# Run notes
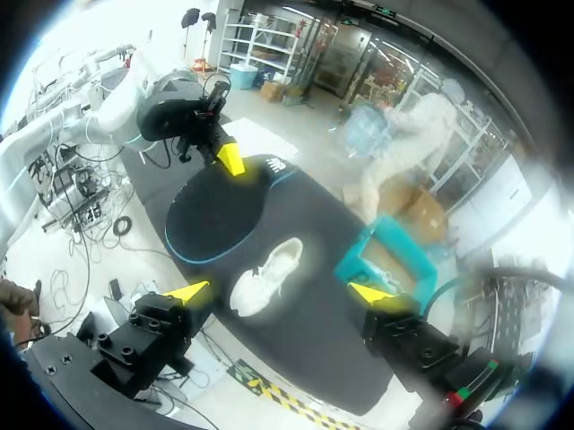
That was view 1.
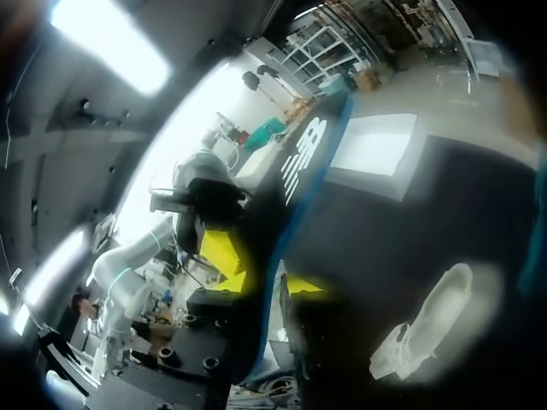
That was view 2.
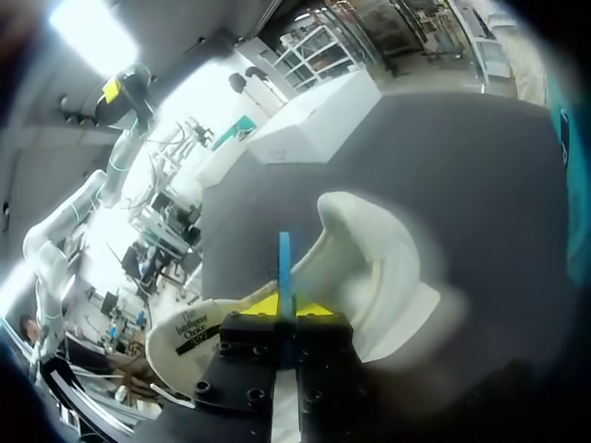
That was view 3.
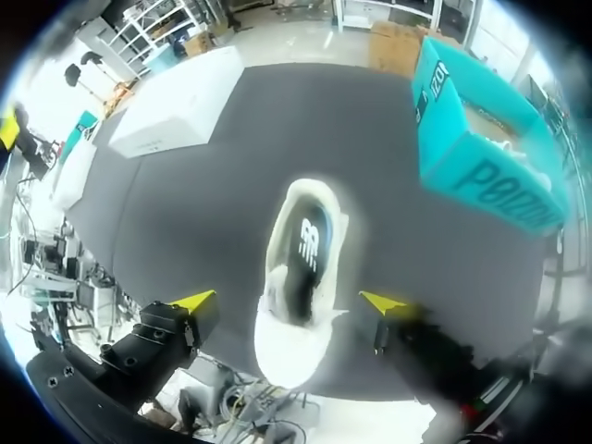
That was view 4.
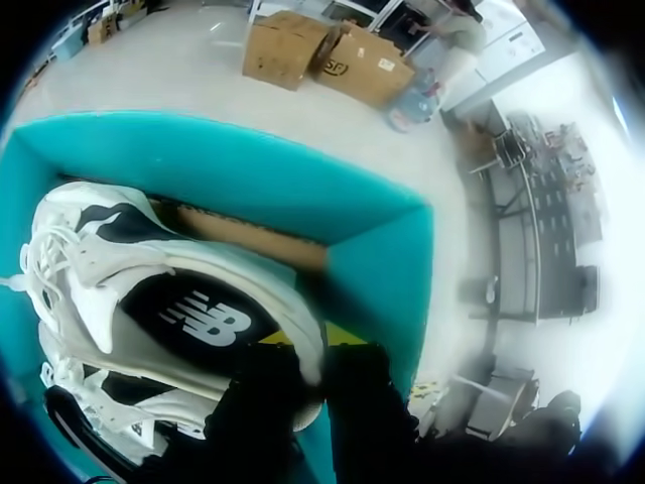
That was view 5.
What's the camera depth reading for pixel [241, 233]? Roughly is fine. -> About 214mm
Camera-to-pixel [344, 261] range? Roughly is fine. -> About 204mm
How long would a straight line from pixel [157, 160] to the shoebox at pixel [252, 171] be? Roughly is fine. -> About 70mm
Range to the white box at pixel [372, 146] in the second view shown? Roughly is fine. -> About 474mm
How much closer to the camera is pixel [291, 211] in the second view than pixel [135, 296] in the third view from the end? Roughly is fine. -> 3888mm
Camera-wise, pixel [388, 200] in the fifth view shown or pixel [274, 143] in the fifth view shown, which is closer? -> Pixel [274, 143] in the fifth view shown
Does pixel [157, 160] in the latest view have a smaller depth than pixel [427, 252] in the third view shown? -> Yep
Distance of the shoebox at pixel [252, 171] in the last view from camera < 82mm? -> Nope
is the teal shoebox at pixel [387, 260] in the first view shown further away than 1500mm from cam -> Nope
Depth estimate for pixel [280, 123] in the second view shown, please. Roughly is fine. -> About 1743mm
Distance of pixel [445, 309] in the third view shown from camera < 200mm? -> Yep
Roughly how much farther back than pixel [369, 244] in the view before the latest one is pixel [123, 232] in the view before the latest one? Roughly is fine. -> About 120mm
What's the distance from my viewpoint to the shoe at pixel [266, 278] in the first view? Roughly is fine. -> About 487mm
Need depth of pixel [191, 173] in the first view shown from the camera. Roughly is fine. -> About 741mm
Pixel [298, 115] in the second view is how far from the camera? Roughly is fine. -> About 4468mm
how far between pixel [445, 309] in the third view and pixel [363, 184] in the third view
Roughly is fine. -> About 207mm
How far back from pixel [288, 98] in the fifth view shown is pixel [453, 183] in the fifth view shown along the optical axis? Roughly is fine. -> About 493mm
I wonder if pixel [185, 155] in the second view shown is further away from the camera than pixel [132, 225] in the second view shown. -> Nope
